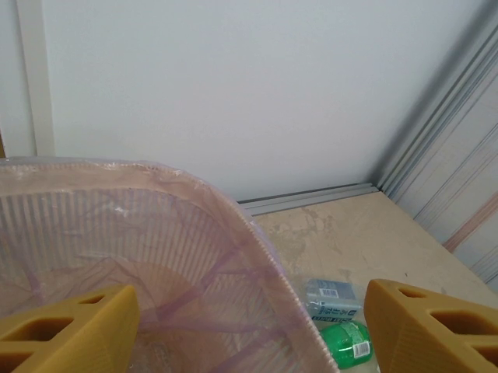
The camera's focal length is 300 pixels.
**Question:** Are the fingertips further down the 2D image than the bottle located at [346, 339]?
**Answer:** no

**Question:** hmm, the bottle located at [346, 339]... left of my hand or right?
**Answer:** right

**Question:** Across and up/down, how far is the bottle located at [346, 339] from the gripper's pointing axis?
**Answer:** right 14 centimetres; down 32 centimetres

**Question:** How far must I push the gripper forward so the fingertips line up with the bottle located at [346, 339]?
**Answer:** 23 centimetres

